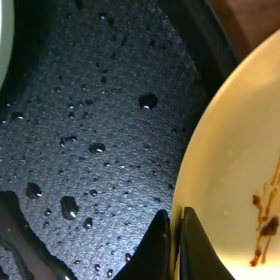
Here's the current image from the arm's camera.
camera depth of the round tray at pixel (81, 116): 13.3 cm
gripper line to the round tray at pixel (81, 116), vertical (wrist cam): Up by 2.6 cm
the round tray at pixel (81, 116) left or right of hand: Left
